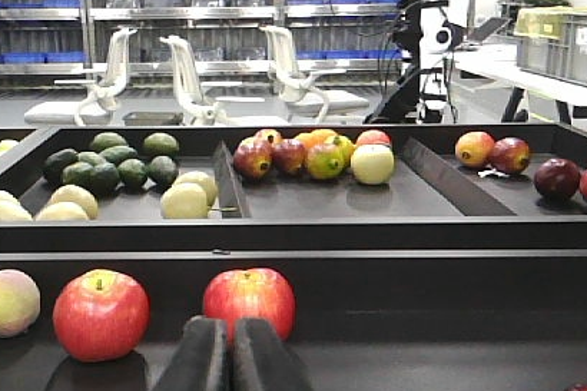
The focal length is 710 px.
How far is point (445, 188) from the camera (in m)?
1.333
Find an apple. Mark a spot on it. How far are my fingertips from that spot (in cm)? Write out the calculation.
Where the fingertips would meet: at (226, 372), depth ≈ 12.0 cm
Apple: at (251, 298), depth ≈ 72.7 cm
Ahead = object depth - fingertip depth = 72.7 - 12.0 = 60.7 cm
Right of the fingertips ≈ 2.6 cm
Down from the fingertips ≈ 7.5 cm
Distance = √(ahead² + right² + down²) = √(60.7² + 2.6² + 7.5²) = 61.2 cm
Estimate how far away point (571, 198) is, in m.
1.290
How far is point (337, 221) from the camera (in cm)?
96.1
